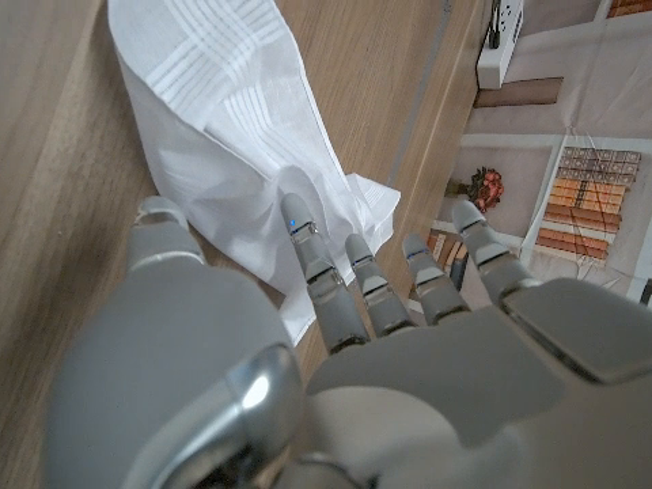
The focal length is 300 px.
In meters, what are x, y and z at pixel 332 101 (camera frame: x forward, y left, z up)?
(0.308, -0.007, 0.132)

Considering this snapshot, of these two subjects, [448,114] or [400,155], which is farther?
[448,114]

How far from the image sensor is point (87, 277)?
182 mm

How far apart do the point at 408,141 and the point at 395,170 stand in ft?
0.15

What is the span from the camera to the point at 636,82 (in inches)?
19.78

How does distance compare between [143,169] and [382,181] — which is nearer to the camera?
[143,169]

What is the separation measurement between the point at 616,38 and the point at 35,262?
2.826 feet

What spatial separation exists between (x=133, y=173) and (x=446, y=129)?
549 mm

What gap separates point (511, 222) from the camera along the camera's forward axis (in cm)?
56.5

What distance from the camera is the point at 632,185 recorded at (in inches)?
18.58

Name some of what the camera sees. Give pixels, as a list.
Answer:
- cloth [237,137]

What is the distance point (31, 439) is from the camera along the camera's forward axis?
7.11 inches

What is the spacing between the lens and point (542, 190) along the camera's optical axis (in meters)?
0.55

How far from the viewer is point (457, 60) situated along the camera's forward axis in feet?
1.73

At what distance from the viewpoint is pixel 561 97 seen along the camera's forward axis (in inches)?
22.50

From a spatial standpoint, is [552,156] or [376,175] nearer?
[376,175]

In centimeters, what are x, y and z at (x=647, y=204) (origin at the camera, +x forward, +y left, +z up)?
(45.7, -51.9, 6.0)

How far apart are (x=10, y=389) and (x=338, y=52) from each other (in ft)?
1.07
